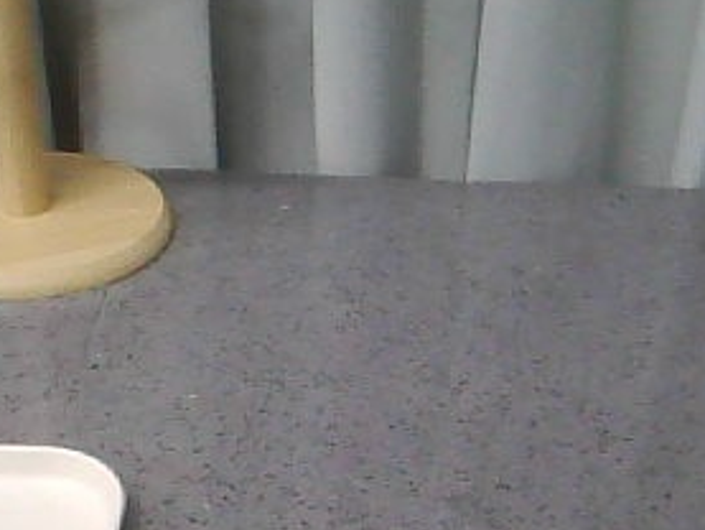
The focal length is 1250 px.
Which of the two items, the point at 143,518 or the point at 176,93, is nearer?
the point at 143,518

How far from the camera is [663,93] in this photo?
2.346ft

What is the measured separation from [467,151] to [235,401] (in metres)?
0.26

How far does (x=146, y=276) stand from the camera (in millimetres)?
612

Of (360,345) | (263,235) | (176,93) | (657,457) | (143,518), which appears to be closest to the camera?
(143,518)

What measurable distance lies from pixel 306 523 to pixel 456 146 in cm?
32.5

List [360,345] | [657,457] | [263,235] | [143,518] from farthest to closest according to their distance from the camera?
[263,235], [360,345], [657,457], [143,518]

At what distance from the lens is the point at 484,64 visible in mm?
696

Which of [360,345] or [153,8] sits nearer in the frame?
[360,345]

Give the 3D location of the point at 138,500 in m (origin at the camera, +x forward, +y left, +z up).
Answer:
(0.462, 0.080, -0.088)

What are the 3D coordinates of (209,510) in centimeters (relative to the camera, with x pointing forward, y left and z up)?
(45.9, 5.3, -9.1)

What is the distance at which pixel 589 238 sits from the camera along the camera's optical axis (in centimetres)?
66.8

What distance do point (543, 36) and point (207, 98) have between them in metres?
0.19

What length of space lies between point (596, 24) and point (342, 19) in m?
0.14

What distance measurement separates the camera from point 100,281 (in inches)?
23.77

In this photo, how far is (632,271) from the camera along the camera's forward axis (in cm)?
63.9

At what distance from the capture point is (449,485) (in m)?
0.48

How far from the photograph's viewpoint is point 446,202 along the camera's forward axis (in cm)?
70.2

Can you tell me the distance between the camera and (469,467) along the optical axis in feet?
1.61

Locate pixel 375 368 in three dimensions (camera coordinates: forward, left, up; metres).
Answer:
(0.550, -0.010, -0.045)

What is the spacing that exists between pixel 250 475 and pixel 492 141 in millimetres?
304

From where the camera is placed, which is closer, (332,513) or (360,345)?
(332,513)

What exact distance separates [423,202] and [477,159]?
0.05 metres
